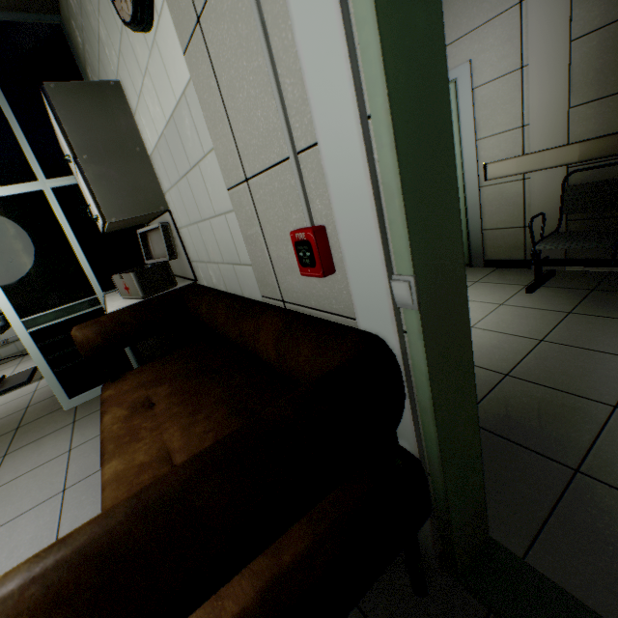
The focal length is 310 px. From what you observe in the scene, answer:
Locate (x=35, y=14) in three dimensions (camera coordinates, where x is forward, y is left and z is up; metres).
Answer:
(2.57, 2.28, 2.45)

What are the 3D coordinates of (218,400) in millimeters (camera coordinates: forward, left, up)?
(1474, 431, -435)

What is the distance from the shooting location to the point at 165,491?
0.49 m

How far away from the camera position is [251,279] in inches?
59.0

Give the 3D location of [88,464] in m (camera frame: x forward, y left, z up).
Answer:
(2.17, 1.55, -1.10)

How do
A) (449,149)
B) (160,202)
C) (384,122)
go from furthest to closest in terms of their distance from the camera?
(160,202) → (449,149) → (384,122)

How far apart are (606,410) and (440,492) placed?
123 centimetres

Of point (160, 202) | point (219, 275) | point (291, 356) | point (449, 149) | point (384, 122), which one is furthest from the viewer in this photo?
point (160, 202)

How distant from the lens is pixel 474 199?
3.60 metres

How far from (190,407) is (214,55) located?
1.40 metres

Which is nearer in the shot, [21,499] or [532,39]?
[21,499]

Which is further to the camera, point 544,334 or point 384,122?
point 544,334

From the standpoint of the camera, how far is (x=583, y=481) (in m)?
1.25

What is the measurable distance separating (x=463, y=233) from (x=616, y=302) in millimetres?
1783

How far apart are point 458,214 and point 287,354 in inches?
24.8

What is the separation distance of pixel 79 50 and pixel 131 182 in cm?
165

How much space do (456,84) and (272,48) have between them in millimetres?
3508

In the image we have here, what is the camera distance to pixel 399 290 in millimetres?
727

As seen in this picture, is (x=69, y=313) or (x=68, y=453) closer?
(x=68, y=453)

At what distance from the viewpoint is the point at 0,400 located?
3811 millimetres

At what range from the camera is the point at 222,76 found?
3.29 feet

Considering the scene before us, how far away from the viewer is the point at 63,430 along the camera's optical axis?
272cm

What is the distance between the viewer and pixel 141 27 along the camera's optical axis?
127 cm
